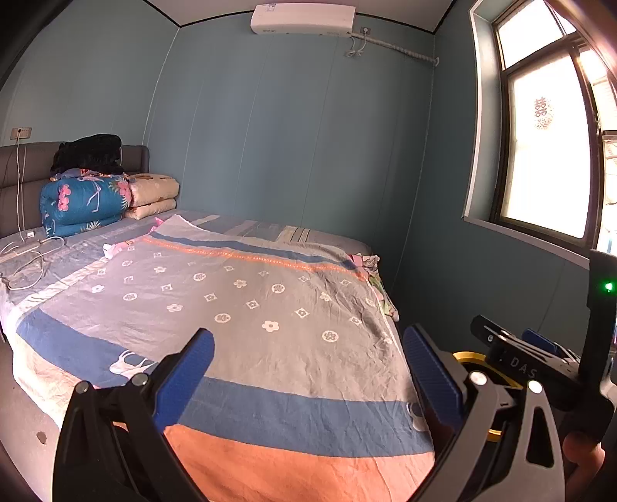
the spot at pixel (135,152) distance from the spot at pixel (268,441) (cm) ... 265.0
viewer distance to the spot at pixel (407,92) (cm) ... 146.7
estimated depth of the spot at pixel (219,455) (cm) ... 24.1
